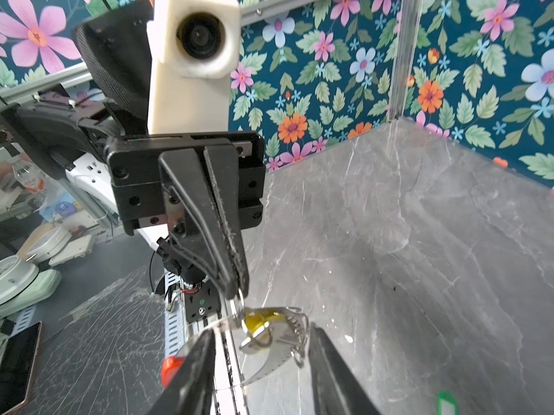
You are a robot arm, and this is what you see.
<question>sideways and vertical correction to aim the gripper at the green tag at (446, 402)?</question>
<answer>9.9 inches right and 11.1 inches down</answer>
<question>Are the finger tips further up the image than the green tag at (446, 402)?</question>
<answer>yes</answer>
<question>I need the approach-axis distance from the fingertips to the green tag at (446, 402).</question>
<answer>4.3 inches</answer>
